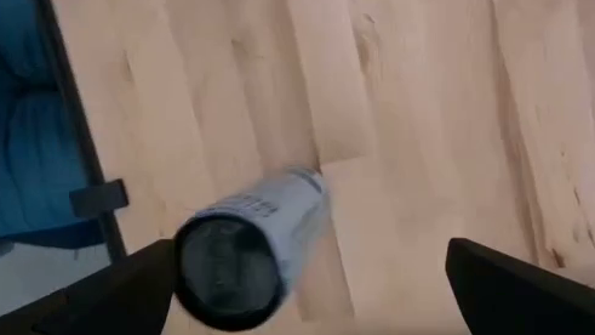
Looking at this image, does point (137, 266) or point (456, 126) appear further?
point (456, 126)

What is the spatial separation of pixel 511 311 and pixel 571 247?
0.246 meters

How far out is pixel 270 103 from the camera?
0.308m

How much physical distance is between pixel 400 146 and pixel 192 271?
0.185 m

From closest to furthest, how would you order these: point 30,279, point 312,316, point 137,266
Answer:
point 137,266 → point 312,316 → point 30,279

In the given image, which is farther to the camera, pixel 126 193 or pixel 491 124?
pixel 126 193

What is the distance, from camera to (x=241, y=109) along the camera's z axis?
0.313 m

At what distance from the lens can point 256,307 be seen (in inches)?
6.34

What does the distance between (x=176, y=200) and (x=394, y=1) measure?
9.09 inches

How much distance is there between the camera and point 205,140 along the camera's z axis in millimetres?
322

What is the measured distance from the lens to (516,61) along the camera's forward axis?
27.1cm

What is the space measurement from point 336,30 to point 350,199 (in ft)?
0.411

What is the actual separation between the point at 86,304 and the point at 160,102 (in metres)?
0.285

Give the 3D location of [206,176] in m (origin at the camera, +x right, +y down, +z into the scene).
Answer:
(-0.077, 0.008, 0.326)

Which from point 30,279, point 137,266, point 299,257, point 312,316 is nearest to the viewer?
point 137,266

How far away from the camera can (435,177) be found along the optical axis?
0.952 feet

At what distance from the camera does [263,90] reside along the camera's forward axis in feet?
1.009

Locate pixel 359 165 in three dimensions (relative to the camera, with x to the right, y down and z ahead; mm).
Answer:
(46, -1, 300)

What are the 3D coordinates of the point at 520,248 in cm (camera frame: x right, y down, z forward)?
(16.0, 5.8, 28.5)

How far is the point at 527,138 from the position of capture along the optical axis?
0.275 metres

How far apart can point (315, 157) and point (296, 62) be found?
7.3 centimetres

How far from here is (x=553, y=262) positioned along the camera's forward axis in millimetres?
282

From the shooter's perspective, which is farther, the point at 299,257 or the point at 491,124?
the point at 491,124
